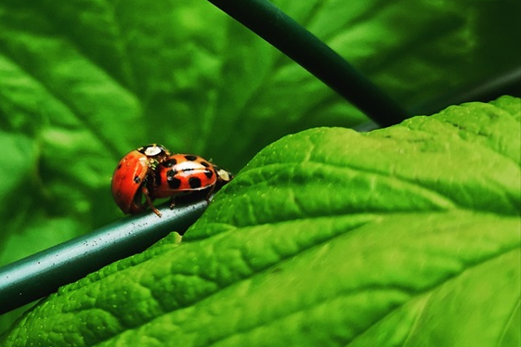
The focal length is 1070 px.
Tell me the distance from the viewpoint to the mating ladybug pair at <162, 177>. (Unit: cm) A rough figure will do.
9 centimeters or so.
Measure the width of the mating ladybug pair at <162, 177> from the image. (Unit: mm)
6 millimeters
